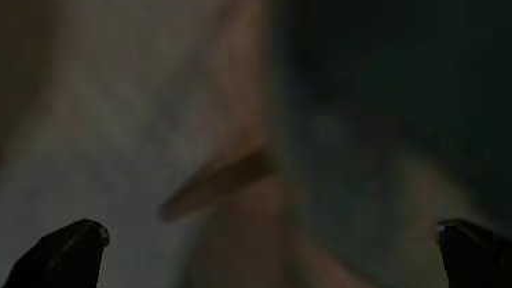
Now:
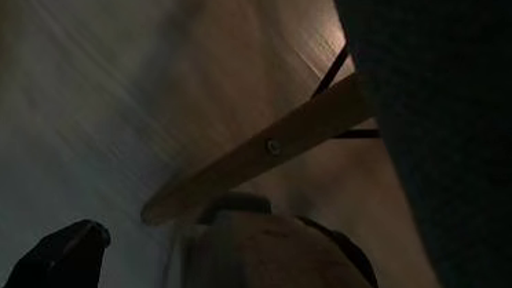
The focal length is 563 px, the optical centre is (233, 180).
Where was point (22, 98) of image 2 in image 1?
[69, 112]
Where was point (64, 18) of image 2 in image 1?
[105, 49]
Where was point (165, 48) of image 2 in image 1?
[187, 75]
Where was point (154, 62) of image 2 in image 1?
[177, 86]
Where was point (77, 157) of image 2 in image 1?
[110, 162]
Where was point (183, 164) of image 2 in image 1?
[196, 171]
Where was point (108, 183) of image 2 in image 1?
[134, 184]
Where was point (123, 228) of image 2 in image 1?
[144, 223]
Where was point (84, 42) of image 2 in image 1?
[121, 68]
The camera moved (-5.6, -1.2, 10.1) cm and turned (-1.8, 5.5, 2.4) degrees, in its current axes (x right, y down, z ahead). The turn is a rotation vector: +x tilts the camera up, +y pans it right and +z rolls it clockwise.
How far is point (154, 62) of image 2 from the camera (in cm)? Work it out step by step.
In image 1: (177, 86)
Lens distortion: small
Corrected for the turn = (177, 86) rotated by (1.8, -5.5, -2.4) degrees = (117, 70)
Disparity in x = 117 − 154 = -37 px
Pixels from centre = 117 − 233 = -116 px
Depth = (focal length × move right − pixels from centre × move ahead) / disparity = (563 × (-5.6) − (-116) × 10.1) / (-37) = (-3152.8 − (-1171.6)) / (-37) = -1981.2 / (-37) = 53.5 cm
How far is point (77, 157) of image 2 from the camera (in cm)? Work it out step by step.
In image 1: (110, 162)
Lens distortion: small
Corrected for the turn = (110, 162) rotated by (1.8, -5.5, -2.4) degrees = (51, 150)
Disparity in x = 51 − 77 = -26 px
Pixels from centre = 51 − 233 = -182 px
Depth = (focal length × move right − pixels from centre × move ahead) / disparity = (563 × (-5.6) − (-182) × 10.1) / (-26) = (-3152.8 − (-1838.2)) / (-26) = -1314.6 / (-26) = 50.6 cm
